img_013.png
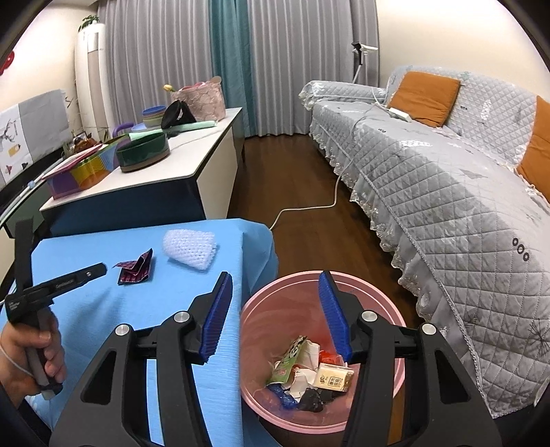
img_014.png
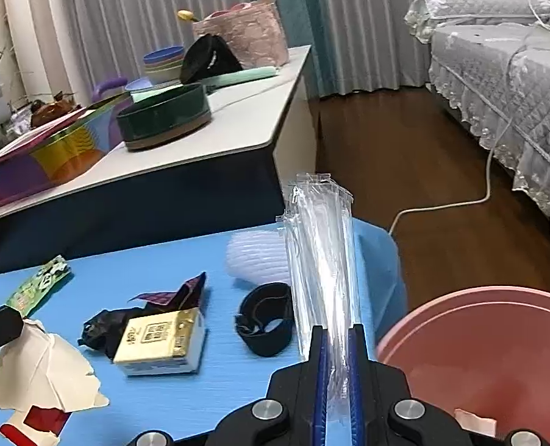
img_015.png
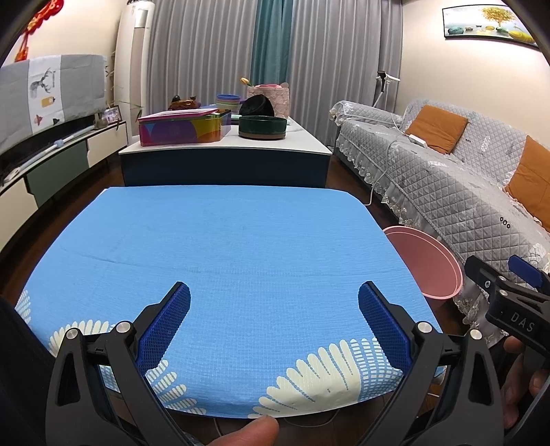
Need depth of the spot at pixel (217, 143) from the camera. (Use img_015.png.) About 19.7 inches
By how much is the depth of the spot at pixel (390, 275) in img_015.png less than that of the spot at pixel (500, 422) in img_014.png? 1.9 inches
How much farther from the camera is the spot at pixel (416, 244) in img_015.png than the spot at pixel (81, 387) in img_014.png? 12.5 inches
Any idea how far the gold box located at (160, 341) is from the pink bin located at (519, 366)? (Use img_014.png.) About 14.4 inches
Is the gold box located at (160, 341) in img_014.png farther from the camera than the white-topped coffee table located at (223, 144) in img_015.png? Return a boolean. False
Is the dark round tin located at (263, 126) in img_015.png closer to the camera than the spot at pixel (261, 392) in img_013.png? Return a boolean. False
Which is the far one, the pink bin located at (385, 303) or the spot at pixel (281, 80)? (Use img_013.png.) The spot at pixel (281, 80)
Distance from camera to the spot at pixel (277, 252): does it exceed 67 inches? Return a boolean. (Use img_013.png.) False
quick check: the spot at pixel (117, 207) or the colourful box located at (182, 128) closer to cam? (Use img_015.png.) The spot at pixel (117, 207)
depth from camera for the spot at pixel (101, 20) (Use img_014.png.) About 79.5 inches
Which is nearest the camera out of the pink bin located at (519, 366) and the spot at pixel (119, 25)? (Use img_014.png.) The pink bin located at (519, 366)
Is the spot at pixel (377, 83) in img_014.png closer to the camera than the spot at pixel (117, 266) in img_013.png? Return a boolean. False
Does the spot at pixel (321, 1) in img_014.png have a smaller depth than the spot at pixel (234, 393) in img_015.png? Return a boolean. False
